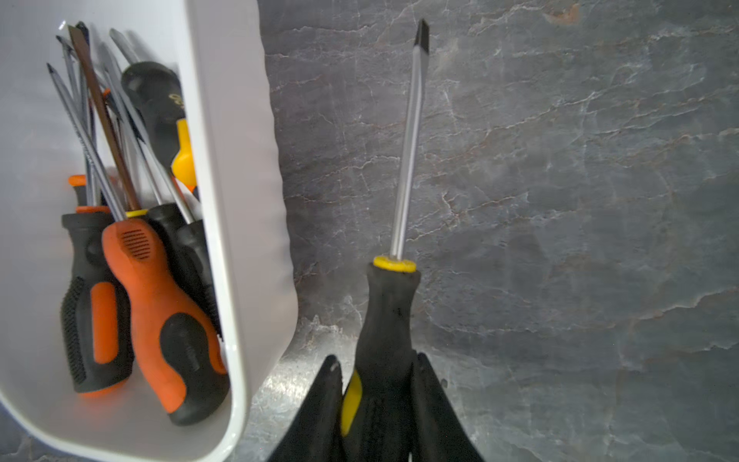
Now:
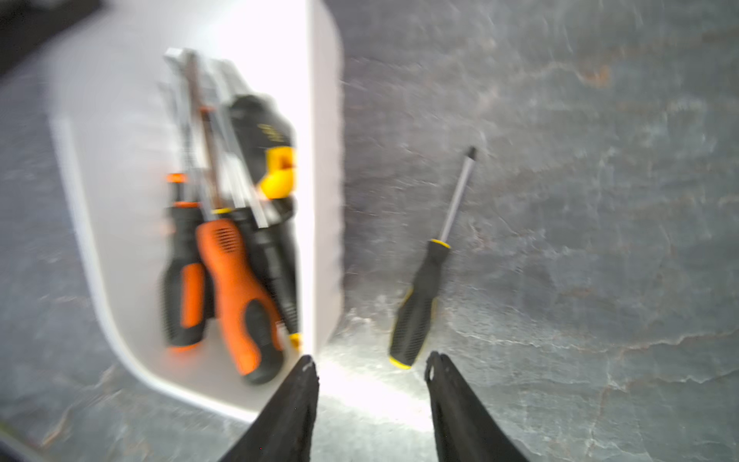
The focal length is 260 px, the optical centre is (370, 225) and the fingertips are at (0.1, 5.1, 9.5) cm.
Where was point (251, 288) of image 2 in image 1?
[173, 301]
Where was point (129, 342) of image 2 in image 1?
[20, 403]
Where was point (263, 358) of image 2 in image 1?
[192, 386]
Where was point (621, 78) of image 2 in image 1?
[593, 12]
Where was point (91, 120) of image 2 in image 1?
out of view
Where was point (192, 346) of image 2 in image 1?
[113, 387]
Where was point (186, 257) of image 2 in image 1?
[92, 275]
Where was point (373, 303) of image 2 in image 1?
[339, 306]
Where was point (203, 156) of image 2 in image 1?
[108, 149]
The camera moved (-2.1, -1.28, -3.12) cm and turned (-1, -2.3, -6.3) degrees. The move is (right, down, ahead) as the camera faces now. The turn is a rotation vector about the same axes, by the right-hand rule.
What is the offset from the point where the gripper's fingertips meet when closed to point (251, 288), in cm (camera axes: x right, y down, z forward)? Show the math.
Match in image 1: (173, 301)
Lens distortion: small
Corrected for the turn = (173, 301) rotated by (1, 2.3, 6.3) degrees = (183, 273)
Parallax in x = 183 - 251 = -68 px
Pixels from centre = 183 - 370 = -187 px
Depth = (focal length * move right - pixels from centre * move ahead) / parallax = (260 * (-2.1) - (-187) * (-3.12)) / (-68) = (-546 - 583.44) / (-68) = -1129.44 / (-68) = 16.6 cm
Right of the camera ≈ -7.6 cm
Down from the camera ≈ 3.8 cm
Offset = (right, down, depth) - fingertips = (-7.6, 3.8, 16.6) - (0.1, 5.1, 9.5) = (-7.7, -1.3, 7.1) cm
Between the fingers? no
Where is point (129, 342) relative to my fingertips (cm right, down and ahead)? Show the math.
Match in image 1: (20, 403)
Lens distortion: small
Corrected for the turn = (20, 403) rotated by (1, 2.3, 6.3) degrees = (35, 351)
Parallax in x = 35 - 129 = -94 px
Pixels from centre = 35 - 370 = -335 px
Depth = (focal length * move right - pixels from centre * move ahead) / parallax = (260 * (-2.1) - (-335) * (-3.12)) / (-94) = (-546 - 1045.2) / (-94) = -1591.2 / (-94) = 16.9 cm
Right of the camera ≈ -15.8 cm
Down from the camera ≈ 7.2 cm
Offset = (right, down, depth) - fingertips = (-15.8, 7.2, 16.9) - (0.1, 5.1, 9.5) = (-15.9, 2.1, 7.4) cm
Between the fingers? no
